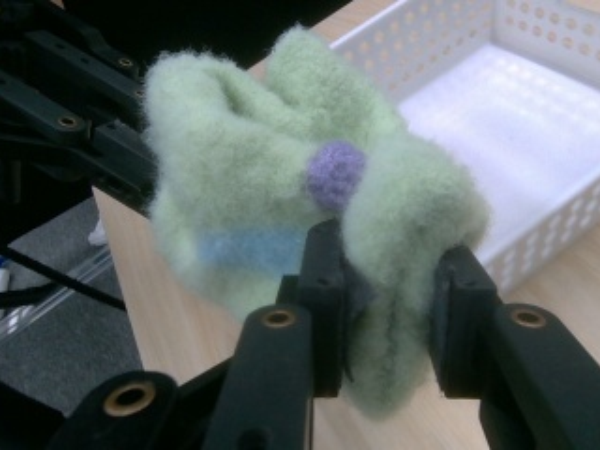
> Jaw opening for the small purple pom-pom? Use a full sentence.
Measured across, the small purple pom-pom comes to 1.0 centimetres.
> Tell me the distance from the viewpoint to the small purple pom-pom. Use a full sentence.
From the viewpoint of this photo, the small purple pom-pom is 8.1 centimetres away.
